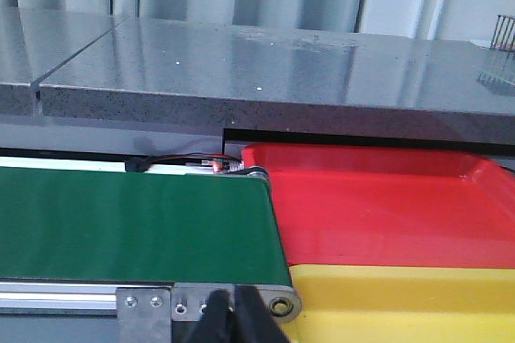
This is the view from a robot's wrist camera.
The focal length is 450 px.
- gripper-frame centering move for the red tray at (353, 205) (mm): 144 right, 120 down
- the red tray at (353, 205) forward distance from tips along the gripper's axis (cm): 39.3
